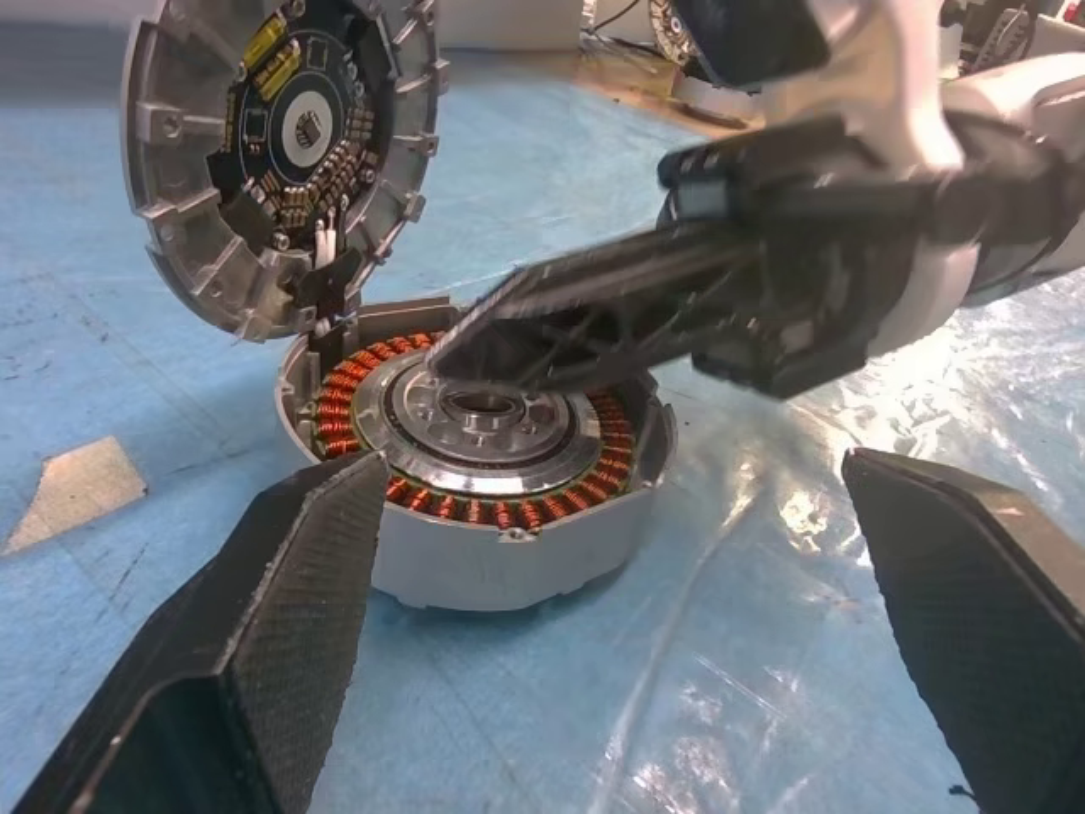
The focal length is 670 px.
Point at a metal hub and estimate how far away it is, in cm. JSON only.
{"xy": [468, 441], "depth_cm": 15.1}
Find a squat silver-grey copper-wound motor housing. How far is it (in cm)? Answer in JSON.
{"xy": [280, 119], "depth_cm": 13.0}
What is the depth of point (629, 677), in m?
0.149
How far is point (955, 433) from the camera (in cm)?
26.3
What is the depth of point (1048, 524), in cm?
6.8
